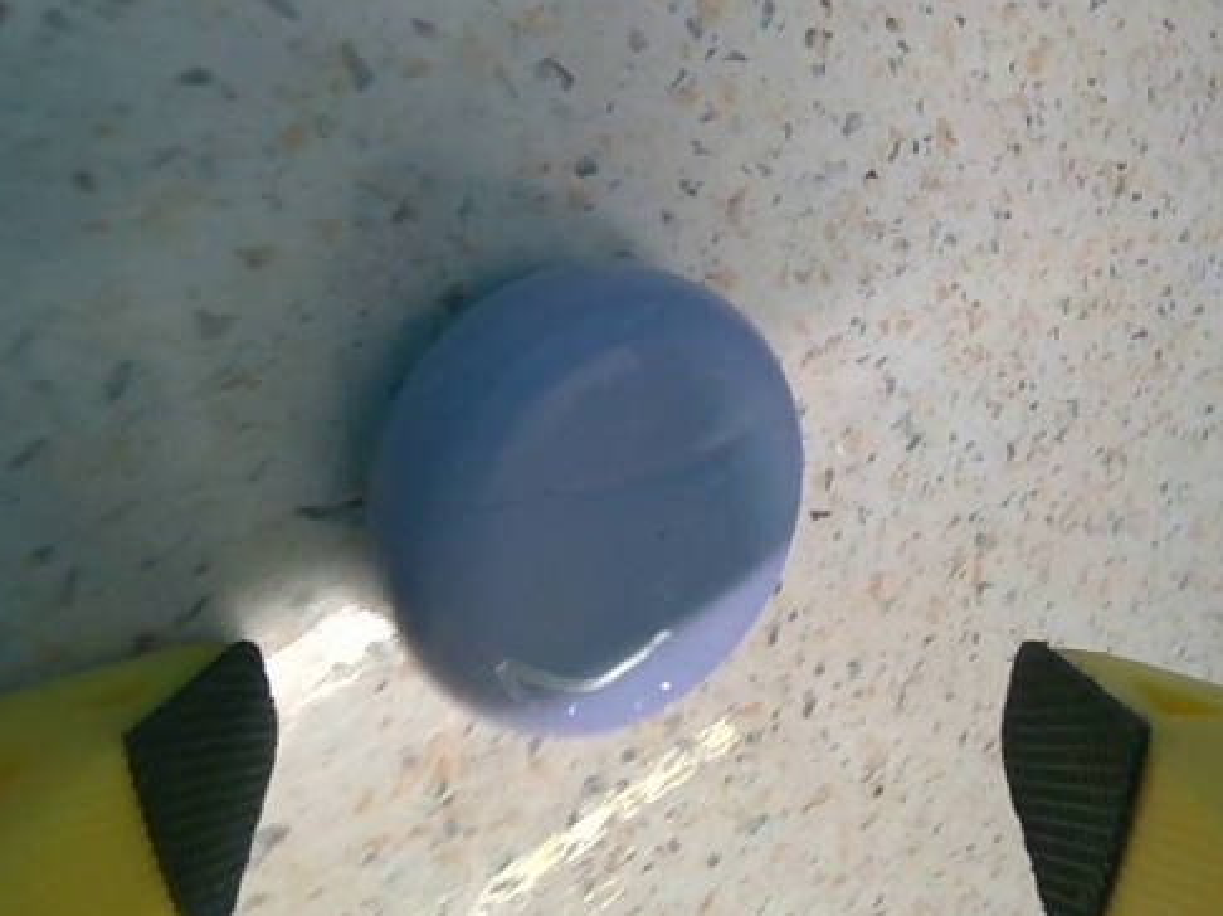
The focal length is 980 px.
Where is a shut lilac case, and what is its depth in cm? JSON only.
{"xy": [587, 491], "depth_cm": 9.4}
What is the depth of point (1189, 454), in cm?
20.4
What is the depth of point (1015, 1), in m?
0.147
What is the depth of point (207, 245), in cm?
8.8
